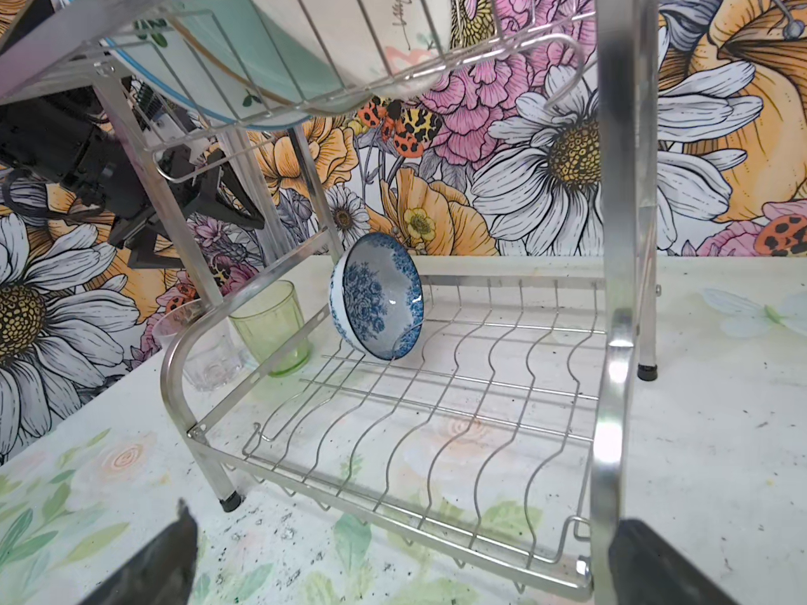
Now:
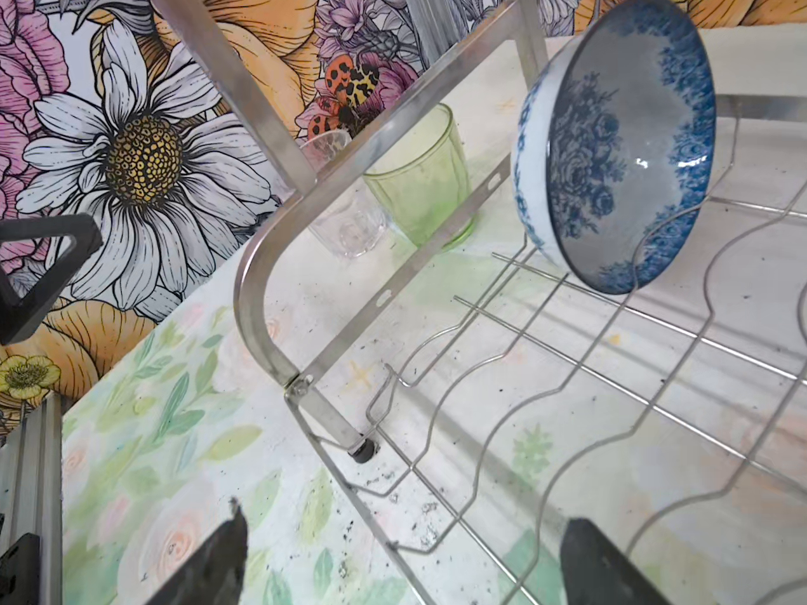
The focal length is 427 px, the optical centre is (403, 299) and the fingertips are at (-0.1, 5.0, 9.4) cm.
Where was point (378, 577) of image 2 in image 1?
[249, 571]
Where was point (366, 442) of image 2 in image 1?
[233, 495]
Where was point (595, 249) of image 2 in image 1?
[377, 346]
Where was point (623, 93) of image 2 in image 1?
[381, 272]
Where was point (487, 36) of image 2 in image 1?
[312, 244]
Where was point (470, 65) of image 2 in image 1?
[303, 256]
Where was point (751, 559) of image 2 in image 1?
[456, 474]
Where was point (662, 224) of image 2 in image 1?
[406, 333]
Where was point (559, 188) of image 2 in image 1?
[355, 316]
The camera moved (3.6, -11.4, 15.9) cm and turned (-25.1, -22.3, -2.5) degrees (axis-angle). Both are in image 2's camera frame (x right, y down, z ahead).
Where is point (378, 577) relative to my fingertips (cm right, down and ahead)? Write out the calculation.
Same point in image 1: (249, 571)
Lens distortion: small
With the camera's turn undone = (249, 571) rotated by (25.1, 22.3, 2.5) degrees = (427, 343)
Disparity in y = 343 - 577 = -234 px
Pixels from centre = 343 - 299 = 44 px
Depth = (focal length * move down - pixels from centre * move ahead) / disparity = (427 * (-11.4) - 44 * 15.9) / (-234) = (-4867.8 - 699.6) / (-234) = -5567.4 / (-234) = 23.8 cm
Right of the camera: about -1.4 cm
Down from the camera: about 14.4 cm
From the fingertips = (right, down, depth) - fingertips = (-1.4, 14.4, 23.8) - (-0.1, 5.0, 9.4) = (-1.3, 9.4, 14.4) cm
Is that point where the fingertips would close? no
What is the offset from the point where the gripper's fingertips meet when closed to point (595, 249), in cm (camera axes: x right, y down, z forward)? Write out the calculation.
Same point in image 1: (377, 346)
Lens distortion: small, but non-square pixels can throw off triangulation
Estimated depth: about 23.2 cm
Right of the camera = (x - centre x) * depth / focal length = (595 - 403) * 23.2 / 427 = 10.4 cm
Down from the camera = (y - centre y) * depth / focal length = (249 - 299) * 23.2 / 427 = -2.7 cm
From the fingertips = (right, down, depth) - fingertips = (10.4, -2.7, 23.2) - (-0.1, 5.0, 9.4) = (10.5, -7.7, 13.8) cm
Is that point where the fingertips would close? no
